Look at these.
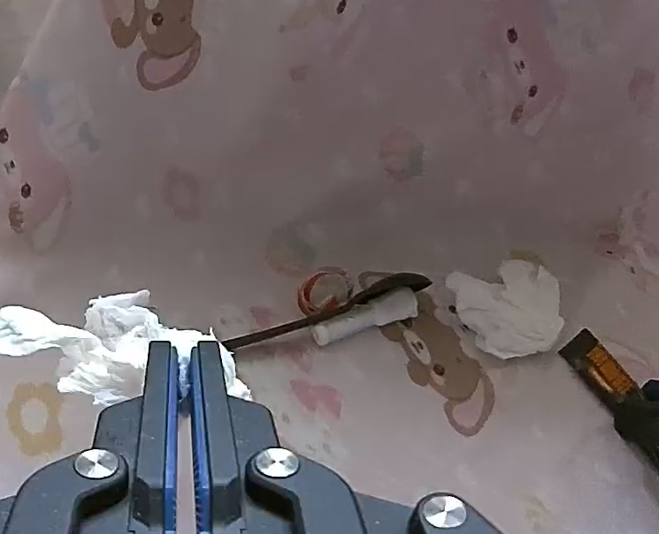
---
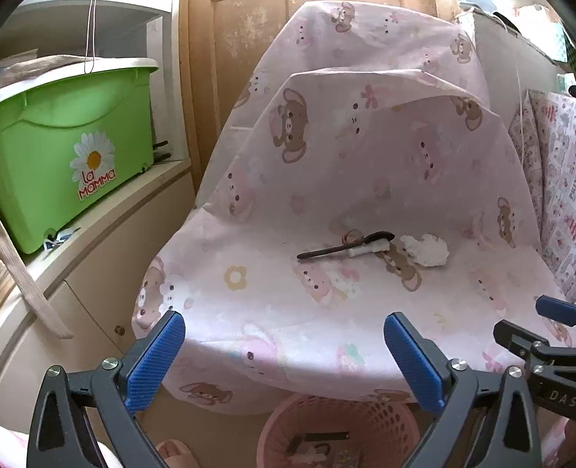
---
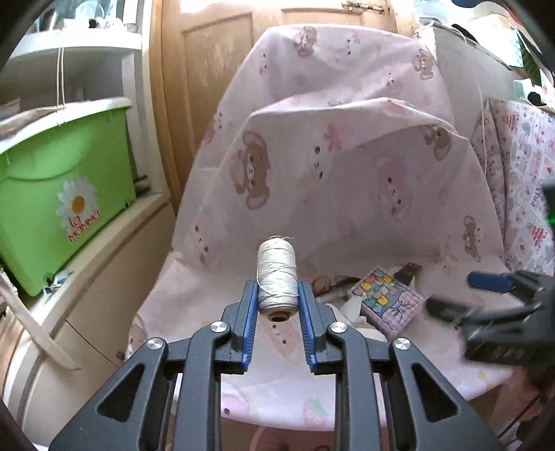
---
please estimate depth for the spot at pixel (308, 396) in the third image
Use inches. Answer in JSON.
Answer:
{"value_in": 5.6}
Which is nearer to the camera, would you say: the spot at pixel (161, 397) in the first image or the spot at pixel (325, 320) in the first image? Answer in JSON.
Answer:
{"value": "spot at pixel (161, 397) in the first image"}
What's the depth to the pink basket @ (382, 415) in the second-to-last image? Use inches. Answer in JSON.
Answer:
{"value_in": 11.9}
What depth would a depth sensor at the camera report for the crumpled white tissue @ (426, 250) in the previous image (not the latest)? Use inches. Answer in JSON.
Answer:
{"value_in": 9.5}
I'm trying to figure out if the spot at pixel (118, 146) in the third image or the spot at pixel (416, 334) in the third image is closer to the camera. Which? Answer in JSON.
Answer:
{"value": "spot at pixel (416, 334) in the third image"}
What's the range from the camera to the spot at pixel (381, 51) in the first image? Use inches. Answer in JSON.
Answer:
{"value_in": 9.2}
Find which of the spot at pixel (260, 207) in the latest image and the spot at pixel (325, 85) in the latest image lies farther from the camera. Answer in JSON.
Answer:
{"value": "spot at pixel (325, 85) in the latest image"}
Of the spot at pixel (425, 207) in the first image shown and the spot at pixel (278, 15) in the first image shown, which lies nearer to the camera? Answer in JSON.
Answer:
{"value": "spot at pixel (278, 15) in the first image shown"}
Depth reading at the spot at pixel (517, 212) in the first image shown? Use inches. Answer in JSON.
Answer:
{"value_in": 11.9}
